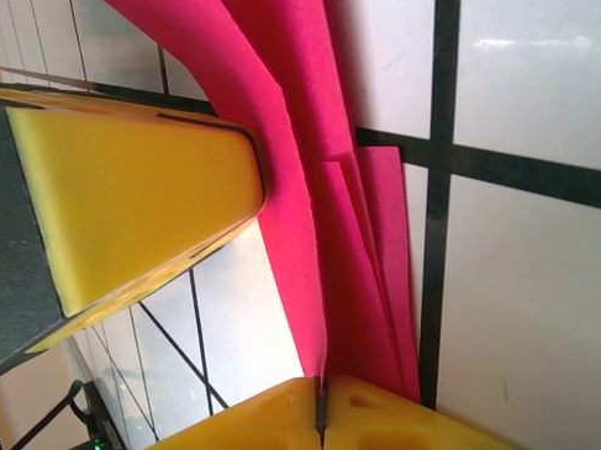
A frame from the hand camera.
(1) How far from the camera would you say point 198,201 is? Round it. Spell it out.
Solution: three inches
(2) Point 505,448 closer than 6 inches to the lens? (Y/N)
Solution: Y
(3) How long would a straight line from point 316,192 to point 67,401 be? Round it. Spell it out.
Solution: nineteen inches
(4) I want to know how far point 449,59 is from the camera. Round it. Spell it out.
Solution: two inches
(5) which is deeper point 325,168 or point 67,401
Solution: point 67,401
